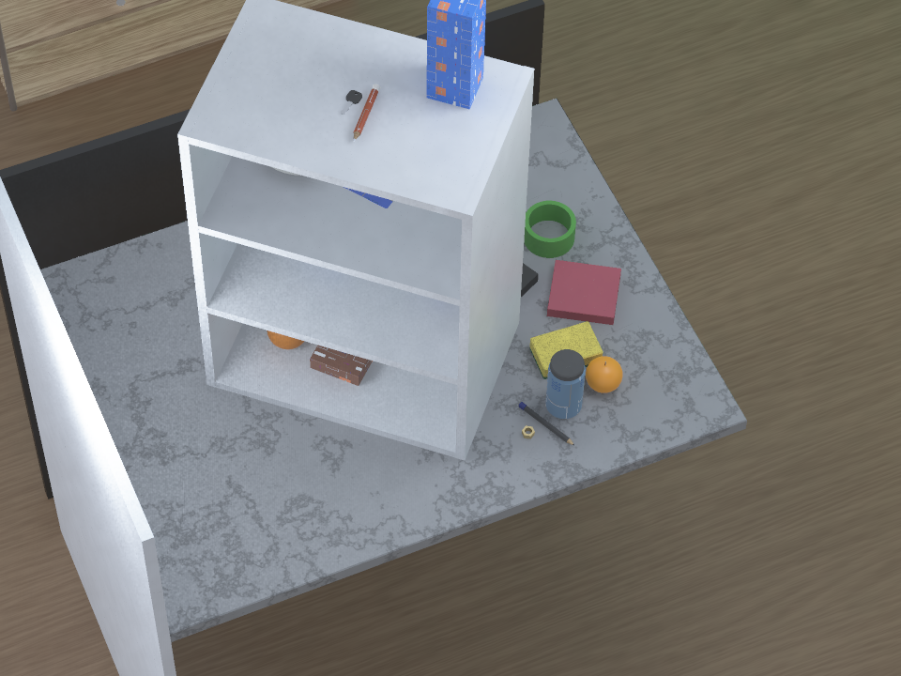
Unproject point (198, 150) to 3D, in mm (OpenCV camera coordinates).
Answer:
(-387, -288, 4021)

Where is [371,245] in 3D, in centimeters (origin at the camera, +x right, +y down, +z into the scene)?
(-12.5, -14.5, 411.4)

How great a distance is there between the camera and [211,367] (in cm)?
446.4

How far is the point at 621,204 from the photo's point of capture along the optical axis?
19.280ft

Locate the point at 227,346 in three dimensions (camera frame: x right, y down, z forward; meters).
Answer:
(-0.385, 0.015, 4.514)

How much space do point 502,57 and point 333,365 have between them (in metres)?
0.754

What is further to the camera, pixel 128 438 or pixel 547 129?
pixel 547 129

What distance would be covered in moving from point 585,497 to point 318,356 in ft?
3.652

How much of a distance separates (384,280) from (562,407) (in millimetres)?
516

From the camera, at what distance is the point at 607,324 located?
4597 millimetres

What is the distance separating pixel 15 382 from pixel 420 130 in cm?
189.5

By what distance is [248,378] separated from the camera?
4.504 metres

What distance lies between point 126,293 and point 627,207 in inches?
62.78

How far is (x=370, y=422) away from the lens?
4.457 m

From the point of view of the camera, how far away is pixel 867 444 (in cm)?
552.4

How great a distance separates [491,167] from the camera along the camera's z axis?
392.1cm

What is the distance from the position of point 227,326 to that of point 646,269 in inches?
29.98

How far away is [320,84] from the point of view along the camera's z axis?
401.0 cm

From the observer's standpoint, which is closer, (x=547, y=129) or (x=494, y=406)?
(x=494, y=406)

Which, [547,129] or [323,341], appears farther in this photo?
[547,129]

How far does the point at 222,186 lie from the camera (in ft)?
13.704
